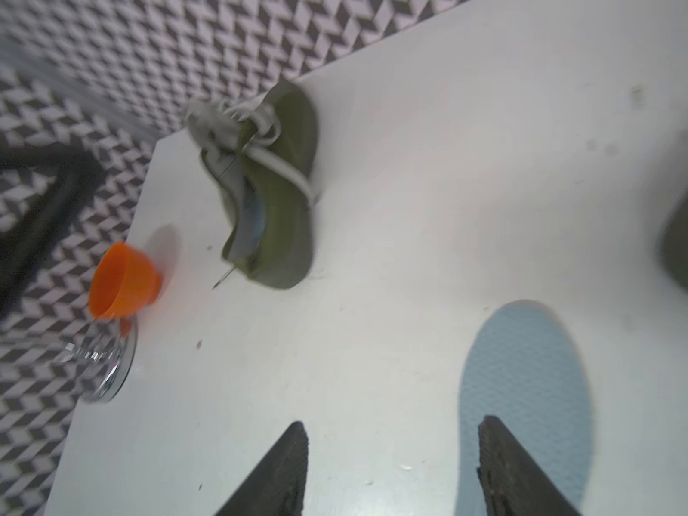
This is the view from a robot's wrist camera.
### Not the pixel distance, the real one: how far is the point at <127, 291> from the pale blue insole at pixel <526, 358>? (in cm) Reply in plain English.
The 3D distance between the point at <127, 291> and the pale blue insole at pixel <526, 358> comes to 48.4 cm.

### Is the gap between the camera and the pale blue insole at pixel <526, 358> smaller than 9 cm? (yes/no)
No

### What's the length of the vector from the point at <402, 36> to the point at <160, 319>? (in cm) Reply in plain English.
A string stretched from the point at <402, 36> to the point at <160, 319> would measure 47.6 cm.

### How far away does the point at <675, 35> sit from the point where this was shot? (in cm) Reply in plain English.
The distance from the camera to the point at <675, 35> is 19.6 cm.

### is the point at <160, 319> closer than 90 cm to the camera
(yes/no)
Yes

